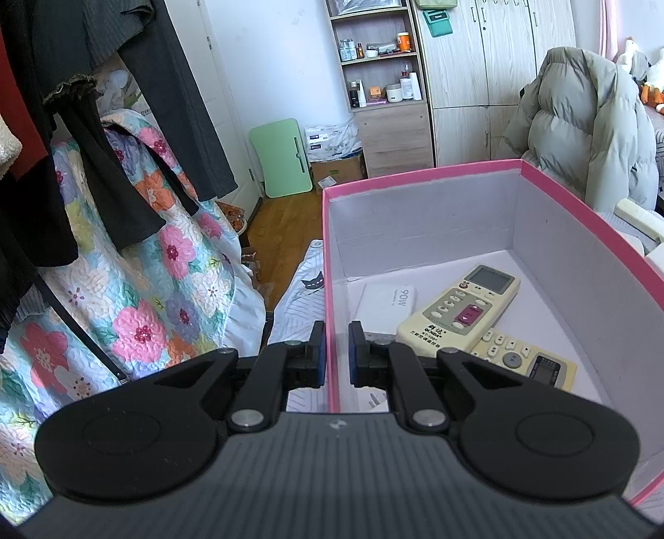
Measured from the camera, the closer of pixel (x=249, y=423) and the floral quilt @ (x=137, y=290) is pixel (x=249, y=423).
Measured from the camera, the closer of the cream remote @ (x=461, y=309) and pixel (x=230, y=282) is the cream remote @ (x=461, y=309).
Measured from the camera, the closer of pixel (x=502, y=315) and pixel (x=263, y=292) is pixel (x=502, y=315).
